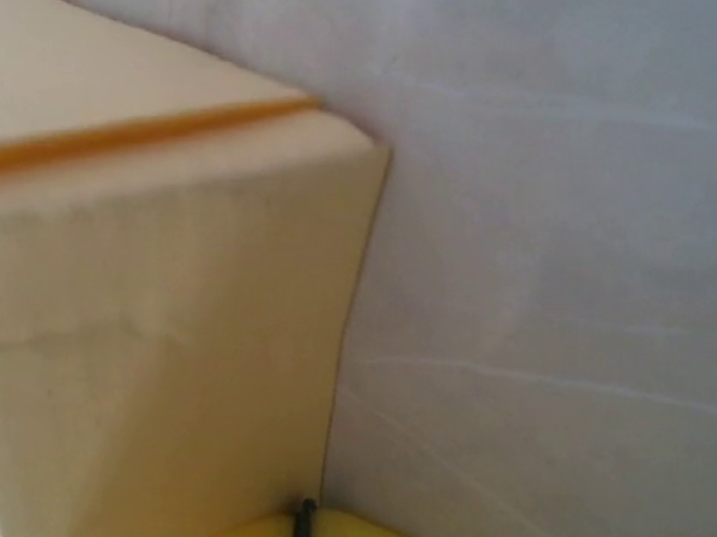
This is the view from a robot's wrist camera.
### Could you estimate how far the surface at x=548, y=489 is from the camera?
6 centimeters

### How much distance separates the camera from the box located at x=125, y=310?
6 centimeters

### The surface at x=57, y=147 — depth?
6 centimeters

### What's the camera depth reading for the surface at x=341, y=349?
8 centimeters

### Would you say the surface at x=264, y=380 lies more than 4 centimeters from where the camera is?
yes

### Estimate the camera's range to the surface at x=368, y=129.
7 centimeters

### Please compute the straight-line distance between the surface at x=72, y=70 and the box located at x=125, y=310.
3 centimeters

